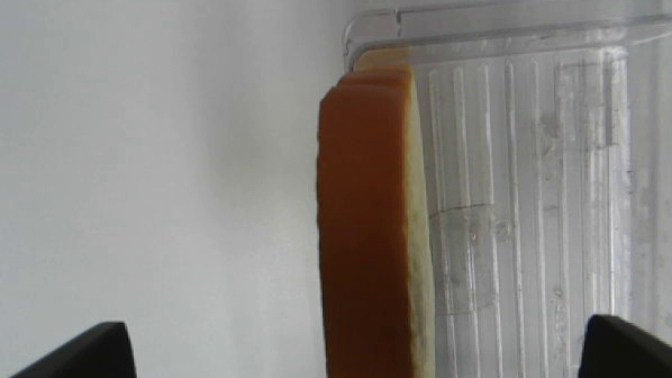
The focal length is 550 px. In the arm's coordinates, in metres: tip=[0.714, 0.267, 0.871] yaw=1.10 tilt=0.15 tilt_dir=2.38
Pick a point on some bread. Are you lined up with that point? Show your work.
Bread: at (375, 263)
Spot straight below the gripper: (357, 356)
Gap right in the image ≈ 0.004 m
Gap up in the image ≈ 0.021 m
Image right, in the arm's axes = (cos(yaw), sin(yaw)) = (cos(1.10), sin(1.10)) = (0.454, 0.891)
Image up, in the arm's axes = (-sin(yaw), cos(yaw)) = (-0.891, 0.454)
Move = gap right × image right + gap up × image up = 0.004 × (0.454, 0.891) + 0.021 × (-0.891, 0.454) = (-0.017, 0.013) m
Goal = tip + move = (0.714, 0.267) + (-0.017, 0.013) = (0.697, 0.280) m
Distance to move = √((-0.017)² + 0.013²) = 0.021 m
Lined up (within 0.02 m)? 0.021 ≥ 0.02, so no
